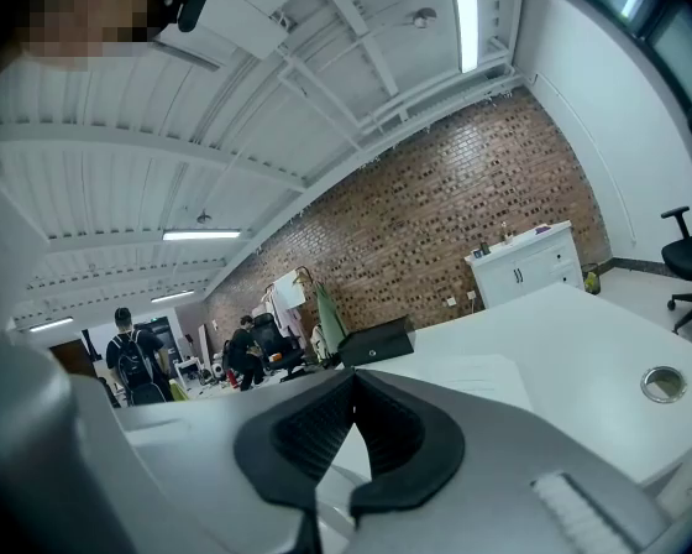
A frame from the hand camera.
Operator: If I'm looking through this camera, how far away is the black box at x=377, y=340? In metres, please. Answer in JSON.
Robot: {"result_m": 0.52}
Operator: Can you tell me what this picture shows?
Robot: It shows a wide-angle view from behind a black gripper over a white table, in a room with a brick wall, a white cabinet, a clothes rack and two people in dark clothes in the background.
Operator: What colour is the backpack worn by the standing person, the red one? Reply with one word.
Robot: Black
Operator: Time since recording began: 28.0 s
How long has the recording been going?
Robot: 28.0 seconds
Operator: What distance is the point at x=480, y=370 from the camera at? In metres, please. Answer in JSON.
Robot: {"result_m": 0.28}
